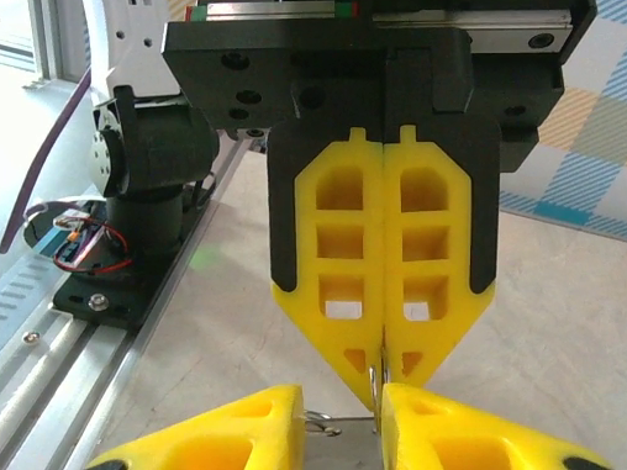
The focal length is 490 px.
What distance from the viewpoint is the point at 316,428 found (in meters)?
0.110

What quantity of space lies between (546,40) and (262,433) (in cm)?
11.1

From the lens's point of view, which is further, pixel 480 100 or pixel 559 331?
pixel 559 331

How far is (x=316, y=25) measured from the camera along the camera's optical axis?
0.353ft

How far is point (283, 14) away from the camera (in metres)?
0.111

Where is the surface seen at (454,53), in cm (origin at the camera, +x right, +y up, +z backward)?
(3.1, 4.0, -10.4)

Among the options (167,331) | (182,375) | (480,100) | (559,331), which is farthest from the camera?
(559,331)

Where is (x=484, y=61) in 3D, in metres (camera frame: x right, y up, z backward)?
(0.045, 0.046, -0.125)

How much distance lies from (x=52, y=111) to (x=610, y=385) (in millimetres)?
685

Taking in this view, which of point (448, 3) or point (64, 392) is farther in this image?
point (64, 392)

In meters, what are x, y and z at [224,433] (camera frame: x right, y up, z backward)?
(-0.013, -0.029, -0.073)

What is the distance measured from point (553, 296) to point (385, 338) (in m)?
0.481

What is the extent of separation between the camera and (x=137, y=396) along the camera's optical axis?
0.335 meters

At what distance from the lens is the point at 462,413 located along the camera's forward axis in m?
0.076

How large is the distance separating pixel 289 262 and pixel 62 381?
11.55 inches

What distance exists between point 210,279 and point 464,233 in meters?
0.357

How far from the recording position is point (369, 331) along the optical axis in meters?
0.107

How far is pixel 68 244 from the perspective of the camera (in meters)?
0.421

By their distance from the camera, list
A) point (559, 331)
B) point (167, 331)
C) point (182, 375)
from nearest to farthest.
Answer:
point (182, 375), point (167, 331), point (559, 331)

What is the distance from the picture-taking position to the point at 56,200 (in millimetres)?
468

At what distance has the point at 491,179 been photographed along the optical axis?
4.06 inches
